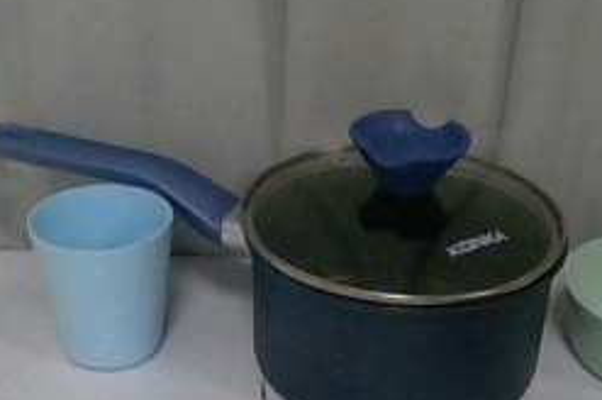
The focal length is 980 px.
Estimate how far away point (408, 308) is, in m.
0.444
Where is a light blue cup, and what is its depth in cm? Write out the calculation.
Location: (98, 293)
Edge pixels: (99, 184), (99, 369)
Size in pixels = 369 − 184 = 185 px
Actual size ≈ 10.3 cm
Depth = focal length × actual size / size in pixels = 980 × 10.3 / 185 = 54.6 cm
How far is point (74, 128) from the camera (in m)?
0.574
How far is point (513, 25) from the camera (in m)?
0.536
